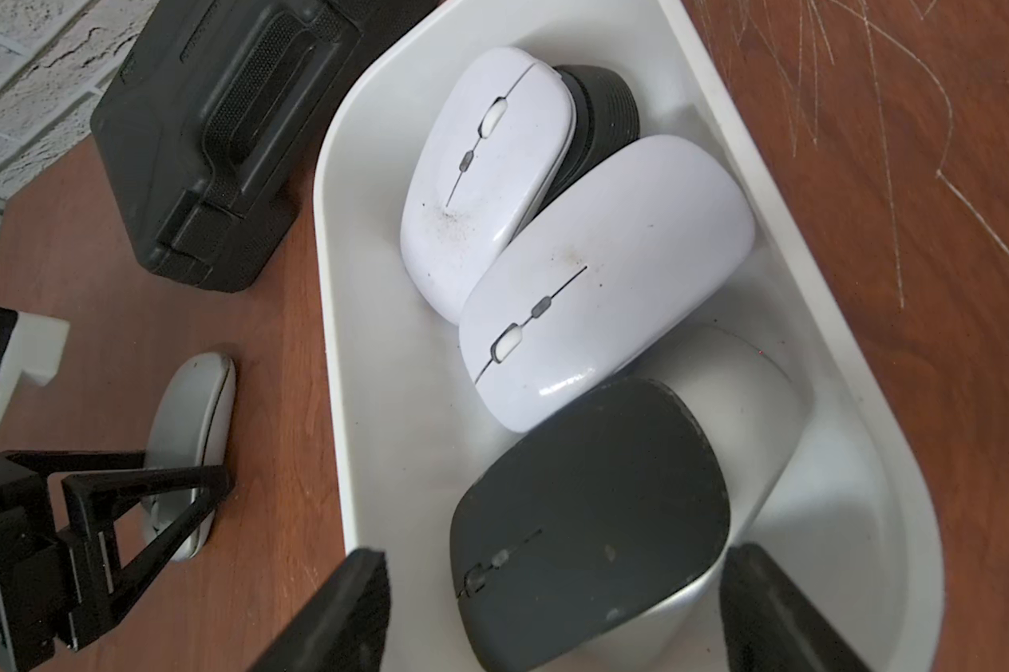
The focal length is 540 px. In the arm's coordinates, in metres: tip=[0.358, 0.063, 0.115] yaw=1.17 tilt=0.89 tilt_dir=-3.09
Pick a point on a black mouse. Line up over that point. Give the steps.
Black mouse: pixel (591, 523)
Where the gripper would land: (656, 541)
Error right in the image ≈ -0.020 m
Error up in the image ≈ 0.003 m
Image right, in the arm's axes = (cos(yaw), sin(yaw)) = (cos(1.17), sin(1.17)) = (0.390, 0.921)
Image up, in the arm's axes = (-sin(yaw), cos(yaw)) = (-0.921, 0.390)
Move = error right * image right + error up * image up = -0.020 * (0.390, 0.921) + 0.003 * (-0.921, 0.390) = (-0.011, -0.017) m
Goal = tip + move = (0.358, 0.063) + (-0.011, -0.017) = (0.347, 0.046) m
Length of the move = sqrt((-0.011)^2 + (-0.017)^2) = 0.02025 m
Lined up to begin with (within 0.02 m)? 0.02025 >= 0.02, so no
